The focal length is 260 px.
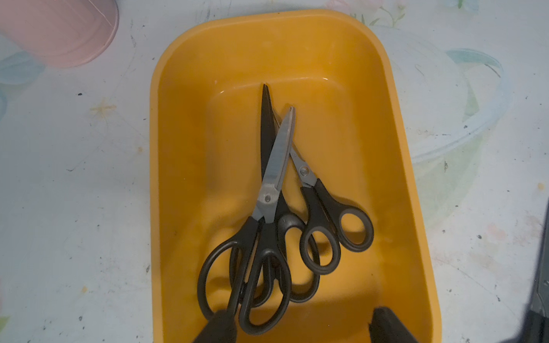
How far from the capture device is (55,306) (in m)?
0.233

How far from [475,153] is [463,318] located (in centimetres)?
13.1

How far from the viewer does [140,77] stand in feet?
0.840

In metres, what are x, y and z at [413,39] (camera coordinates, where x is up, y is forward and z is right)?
(0.123, 0.238, 0.139)

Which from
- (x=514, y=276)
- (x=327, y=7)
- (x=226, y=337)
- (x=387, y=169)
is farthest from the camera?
(x=327, y=7)

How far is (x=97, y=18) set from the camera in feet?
0.793

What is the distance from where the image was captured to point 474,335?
0.195 meters

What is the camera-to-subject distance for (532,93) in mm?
218

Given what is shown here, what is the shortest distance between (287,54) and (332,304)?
19.4 cm

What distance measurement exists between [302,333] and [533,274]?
19.7 centimetres

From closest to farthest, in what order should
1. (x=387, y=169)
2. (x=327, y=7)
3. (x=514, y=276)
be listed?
(x=387, y=169)
(x=514, y=276)
(x=327, y=7)

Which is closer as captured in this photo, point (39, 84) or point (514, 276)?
point (514, 276)

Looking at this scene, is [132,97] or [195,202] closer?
[195,202]

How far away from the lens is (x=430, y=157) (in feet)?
0.717

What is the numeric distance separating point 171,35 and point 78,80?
92 millimetres

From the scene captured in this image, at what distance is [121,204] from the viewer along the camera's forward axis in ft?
0.787

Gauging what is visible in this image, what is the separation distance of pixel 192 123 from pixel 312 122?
10.1cm

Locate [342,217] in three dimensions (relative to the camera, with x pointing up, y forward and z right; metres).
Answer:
(-0.037, 0.216, 0.058)

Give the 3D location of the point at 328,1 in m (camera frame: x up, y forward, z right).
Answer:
(0.162, 0.253, 0.055)

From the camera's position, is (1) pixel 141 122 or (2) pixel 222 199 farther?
(1) pixel 141 122

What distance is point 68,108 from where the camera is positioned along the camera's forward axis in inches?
10.16

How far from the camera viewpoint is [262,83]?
9.37 inches

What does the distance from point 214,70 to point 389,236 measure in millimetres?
185
